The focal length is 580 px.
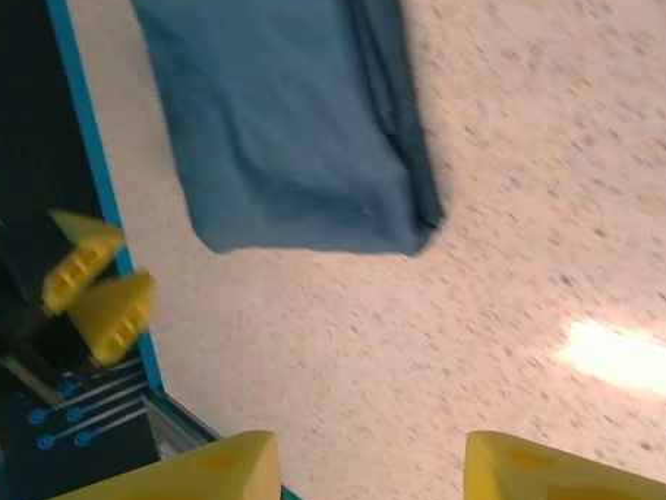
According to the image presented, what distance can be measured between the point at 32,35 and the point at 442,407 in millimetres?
589

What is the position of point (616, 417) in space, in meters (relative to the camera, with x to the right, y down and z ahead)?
(0.117, 0.069, 0.230)

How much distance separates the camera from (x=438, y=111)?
0.837 ft

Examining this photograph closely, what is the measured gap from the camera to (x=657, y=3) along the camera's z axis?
17.4 cm

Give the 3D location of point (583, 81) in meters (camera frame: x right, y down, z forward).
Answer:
(0.090, -0.061, 0.200)

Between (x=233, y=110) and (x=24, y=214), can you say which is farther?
(x=24, y=214)

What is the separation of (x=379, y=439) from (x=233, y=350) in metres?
0.18

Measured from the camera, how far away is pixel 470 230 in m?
0.26

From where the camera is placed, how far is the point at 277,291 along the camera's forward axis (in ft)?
1.37

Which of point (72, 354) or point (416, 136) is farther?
point (72, 354)

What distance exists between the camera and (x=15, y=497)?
0.70 metres

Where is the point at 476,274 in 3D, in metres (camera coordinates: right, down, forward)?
(0.067, 0.011, 0.265)

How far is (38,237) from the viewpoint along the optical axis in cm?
32.1

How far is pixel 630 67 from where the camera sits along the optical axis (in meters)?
0.19

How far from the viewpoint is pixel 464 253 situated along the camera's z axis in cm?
26.7

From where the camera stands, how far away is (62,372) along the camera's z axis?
0.34 metres

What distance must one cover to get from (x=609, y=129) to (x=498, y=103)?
4.7cm

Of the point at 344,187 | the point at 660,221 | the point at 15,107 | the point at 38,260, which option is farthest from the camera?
the point at 15,107

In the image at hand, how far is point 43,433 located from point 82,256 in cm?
48.9

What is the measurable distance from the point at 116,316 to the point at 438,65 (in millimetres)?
252

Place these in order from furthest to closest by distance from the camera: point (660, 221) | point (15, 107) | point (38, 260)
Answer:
1. point (15, 107)
2. point (38, 260)
3. point (660, 221)

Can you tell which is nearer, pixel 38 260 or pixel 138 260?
pixel 38 260

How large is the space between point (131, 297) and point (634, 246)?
0.981 feet
